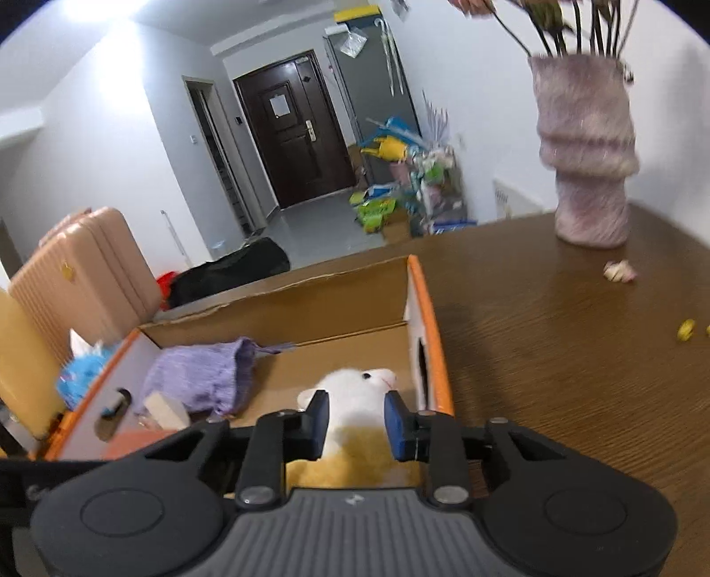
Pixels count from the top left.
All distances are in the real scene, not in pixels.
The spot at (151, 218) lies at a distance from the spot at (233, 268) of about 1.94 m.
The direct distance between the spot at (148, 153) and the spot at (460, 72) works out to 2.33 m.
In camera coordinates, the spot at (259, 148) has a depth of 3.95 m.
Between the spot at (151, 218) and the spot at (233, 268), the object deeper in the scene is the spot at (151, 218).
The spot at (373, 207) lies at roughly 2.52 m from the camera.
Between the spot at (148, 153) and the spot at (460, 72), the one lying at greater depth is the spot at (148, 153).
